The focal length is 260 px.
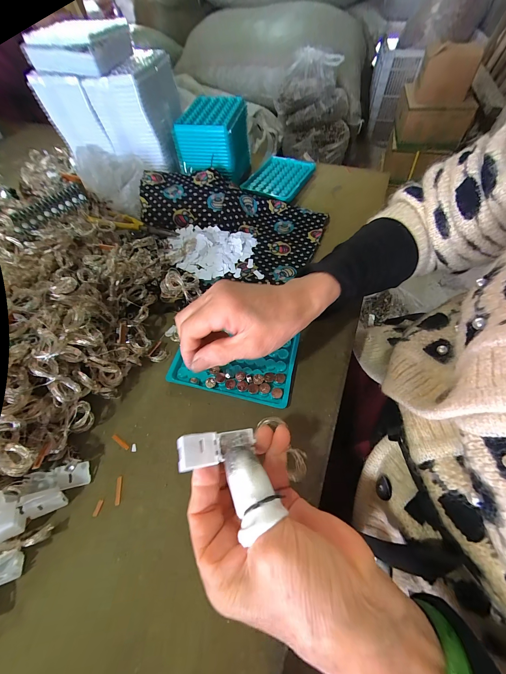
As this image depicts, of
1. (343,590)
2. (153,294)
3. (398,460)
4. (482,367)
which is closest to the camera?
(343,590)

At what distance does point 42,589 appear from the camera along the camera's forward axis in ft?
0.65

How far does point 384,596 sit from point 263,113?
78.82 inches

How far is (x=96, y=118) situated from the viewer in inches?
15.76

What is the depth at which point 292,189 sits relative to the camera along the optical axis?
1.477ft

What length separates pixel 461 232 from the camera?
241mm

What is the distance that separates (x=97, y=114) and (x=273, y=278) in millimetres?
375

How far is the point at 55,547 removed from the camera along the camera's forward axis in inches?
8.36

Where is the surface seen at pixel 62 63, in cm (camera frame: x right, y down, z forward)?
(-26.1, -37.5, 35.3)

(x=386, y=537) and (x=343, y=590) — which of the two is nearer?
(x=343, y=590)

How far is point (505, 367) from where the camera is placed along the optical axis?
0.14m

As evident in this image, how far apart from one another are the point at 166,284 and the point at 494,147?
1.090ft

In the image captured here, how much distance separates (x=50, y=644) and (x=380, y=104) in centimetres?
295.7

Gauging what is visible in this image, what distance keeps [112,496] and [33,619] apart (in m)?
0.09

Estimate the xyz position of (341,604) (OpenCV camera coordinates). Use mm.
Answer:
(41, 124, 119)

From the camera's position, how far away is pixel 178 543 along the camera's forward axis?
0.21 metres

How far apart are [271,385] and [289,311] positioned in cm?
9.1

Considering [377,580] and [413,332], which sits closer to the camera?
[377,580]

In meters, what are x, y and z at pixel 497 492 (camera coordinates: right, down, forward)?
(0.133, 0.085, 0.140)

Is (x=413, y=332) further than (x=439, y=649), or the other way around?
(x=413, y=332)

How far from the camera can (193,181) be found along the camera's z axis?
1.338ft

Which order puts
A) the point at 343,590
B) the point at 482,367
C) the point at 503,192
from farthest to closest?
1. the point at 503,192
2. the point at 482,367
3. the point at 343,590

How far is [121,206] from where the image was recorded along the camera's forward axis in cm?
42.8
